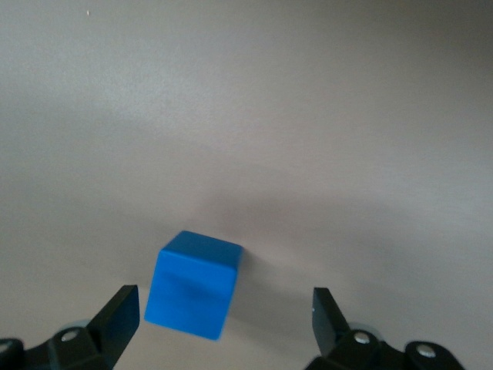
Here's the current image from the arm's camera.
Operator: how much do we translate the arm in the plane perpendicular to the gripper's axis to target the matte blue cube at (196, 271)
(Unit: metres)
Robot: Left: 0.020 metres and up: 0.008 metres
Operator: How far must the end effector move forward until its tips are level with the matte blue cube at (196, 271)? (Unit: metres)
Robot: Around 0.014 metres
